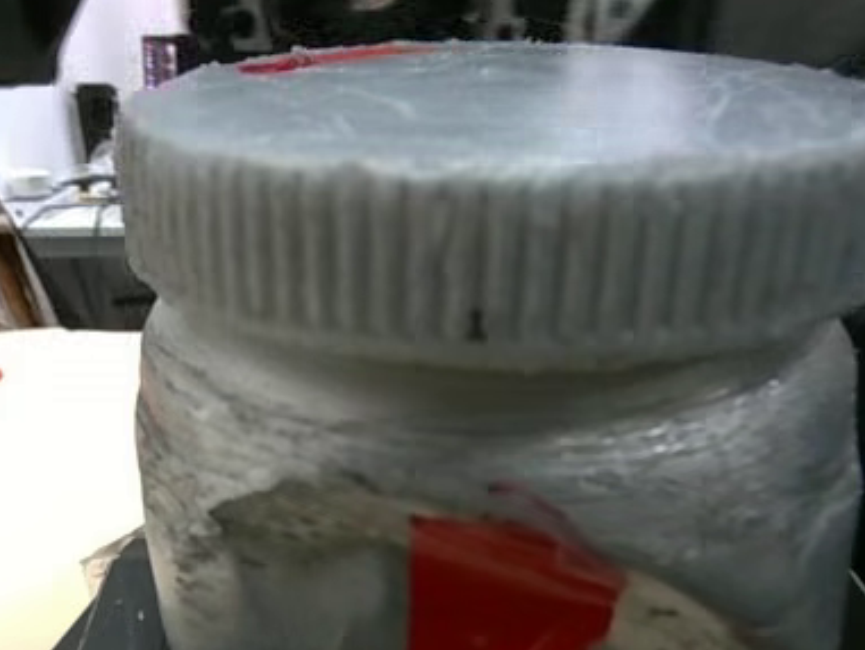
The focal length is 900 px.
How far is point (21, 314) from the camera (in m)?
1.125
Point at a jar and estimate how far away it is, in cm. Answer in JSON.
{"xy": [496, 410], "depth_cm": 5.2}
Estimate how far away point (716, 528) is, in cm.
5.4
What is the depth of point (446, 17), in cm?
11.8
